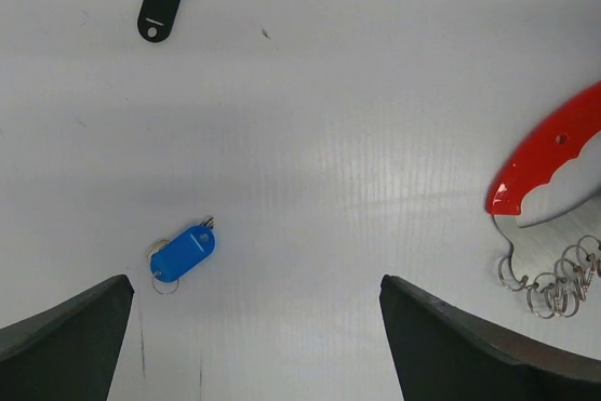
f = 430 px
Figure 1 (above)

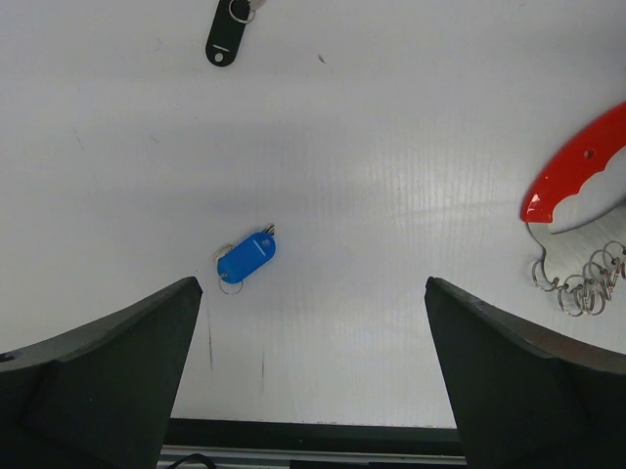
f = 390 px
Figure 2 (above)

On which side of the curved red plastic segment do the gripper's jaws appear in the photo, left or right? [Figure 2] Left.
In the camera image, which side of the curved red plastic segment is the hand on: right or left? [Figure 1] Left.
